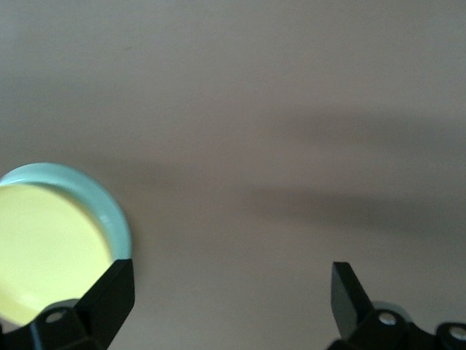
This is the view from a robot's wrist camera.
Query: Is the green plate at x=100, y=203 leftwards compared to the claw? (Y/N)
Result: Y.
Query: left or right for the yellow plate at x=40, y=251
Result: Left, I think.
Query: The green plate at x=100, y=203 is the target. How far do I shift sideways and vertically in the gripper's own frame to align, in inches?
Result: The sideways and vertical offset from the gripper's axis to the green plate at x=100, y=203 is 6.3 in left and 1.0 in down.
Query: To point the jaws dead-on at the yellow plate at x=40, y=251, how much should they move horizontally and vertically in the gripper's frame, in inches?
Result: The gripper should go 9.4 in left and 3.4 in down.
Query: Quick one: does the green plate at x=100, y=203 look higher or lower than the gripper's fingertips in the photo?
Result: In the photo, the green plate at x=100, y=203 appears higher than the gripper's fingertips.
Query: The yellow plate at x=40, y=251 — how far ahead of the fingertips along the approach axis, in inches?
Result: 8.5 in more.
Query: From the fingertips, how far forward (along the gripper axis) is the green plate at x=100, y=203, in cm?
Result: About 20.2 cm along the axis.
